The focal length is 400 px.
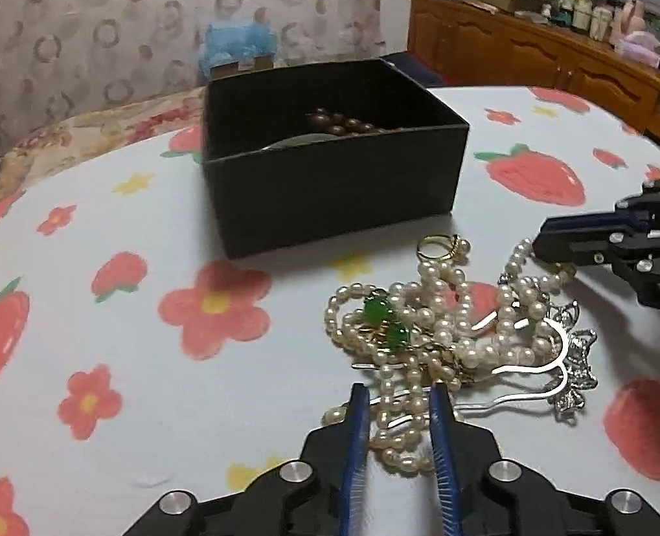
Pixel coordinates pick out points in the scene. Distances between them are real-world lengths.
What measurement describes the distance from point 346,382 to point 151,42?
206.7cm

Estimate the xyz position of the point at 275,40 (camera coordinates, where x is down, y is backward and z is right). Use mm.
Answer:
(-1184, -1835, -329)

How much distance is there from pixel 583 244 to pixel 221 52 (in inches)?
78.37

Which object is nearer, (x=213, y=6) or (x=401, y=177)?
(x=401, y=177)

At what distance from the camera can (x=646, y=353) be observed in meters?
0.144

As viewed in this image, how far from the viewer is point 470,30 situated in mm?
1581

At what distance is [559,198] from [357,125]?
15.1cm

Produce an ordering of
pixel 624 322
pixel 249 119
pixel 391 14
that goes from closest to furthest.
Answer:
pixel 624 322 → pixel 249 119 → pixel 391 14

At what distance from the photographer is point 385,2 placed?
1.867 m

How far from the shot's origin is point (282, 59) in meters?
1.912

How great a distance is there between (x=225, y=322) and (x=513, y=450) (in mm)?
130

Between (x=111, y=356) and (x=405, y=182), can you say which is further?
(x=405, y=182)

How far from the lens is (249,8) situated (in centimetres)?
168.1

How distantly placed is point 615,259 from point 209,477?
7.41 inches

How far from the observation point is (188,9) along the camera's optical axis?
1.570m

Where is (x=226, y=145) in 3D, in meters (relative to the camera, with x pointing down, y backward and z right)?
(-0.087, -0.270, -0.076)

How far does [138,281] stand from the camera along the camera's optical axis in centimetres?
19.4

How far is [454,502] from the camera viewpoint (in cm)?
6.7

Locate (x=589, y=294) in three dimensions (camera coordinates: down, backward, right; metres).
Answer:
(0.012, -0.173, 0.132)

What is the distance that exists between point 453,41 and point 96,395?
6.904ft

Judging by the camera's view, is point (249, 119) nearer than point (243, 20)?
Yes

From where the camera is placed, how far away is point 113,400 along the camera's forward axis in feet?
0.477

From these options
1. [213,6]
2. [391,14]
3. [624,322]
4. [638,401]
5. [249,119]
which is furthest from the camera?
[391,14]
